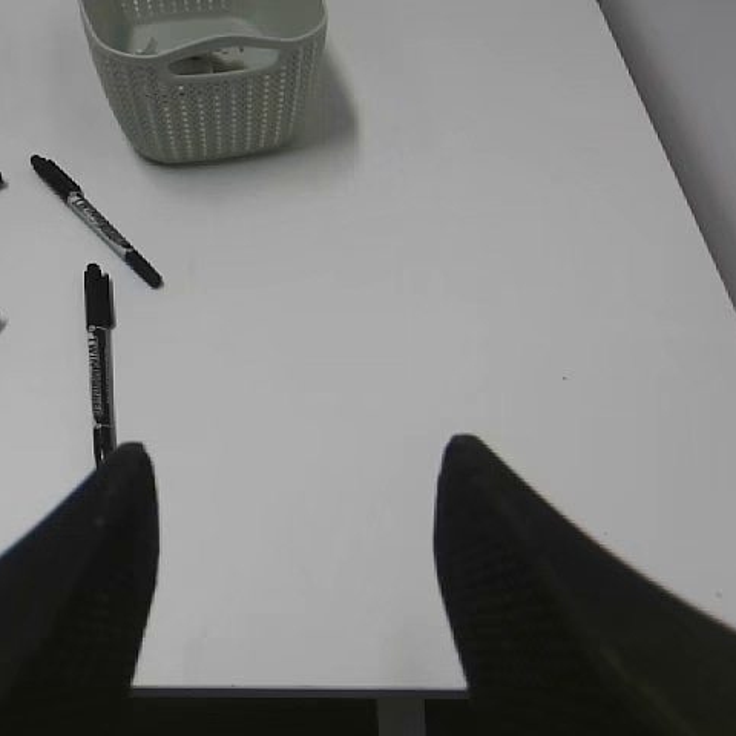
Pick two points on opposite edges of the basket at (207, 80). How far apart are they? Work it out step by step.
Physical span ≈ 13.3 cm
Edge pixels: (101, 82), (315, 82)
Apparent span = 315 − 101 = 214 px
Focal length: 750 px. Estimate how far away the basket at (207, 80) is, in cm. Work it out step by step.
Depth = focal length × physical span / apparent span = 750 × 13.3 / 214 = 46.6 cm
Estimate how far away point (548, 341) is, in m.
0.435
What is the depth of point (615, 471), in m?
0.386
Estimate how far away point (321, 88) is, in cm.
57.2
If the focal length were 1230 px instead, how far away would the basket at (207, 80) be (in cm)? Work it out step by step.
Depth = focal length × physical span / apparent span = 1230 × 13.3 / 214 = 76.4 cm
